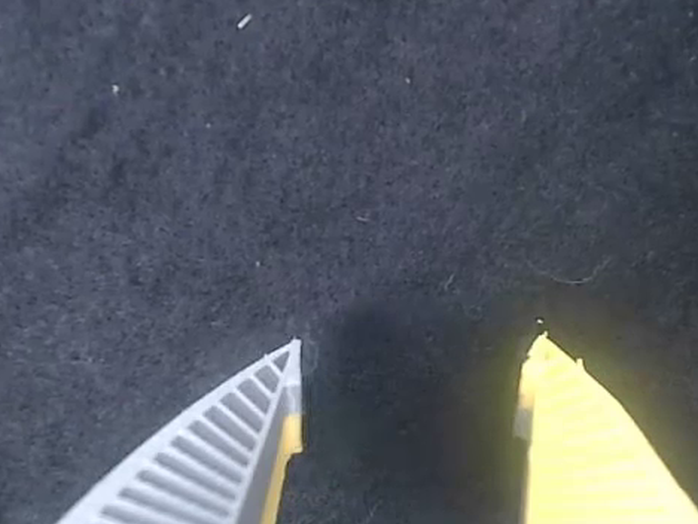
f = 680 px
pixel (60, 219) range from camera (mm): 131
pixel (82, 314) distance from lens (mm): 135
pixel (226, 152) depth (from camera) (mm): 127
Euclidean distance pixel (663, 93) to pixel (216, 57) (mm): 81
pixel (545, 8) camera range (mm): 119
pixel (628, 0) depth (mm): 118
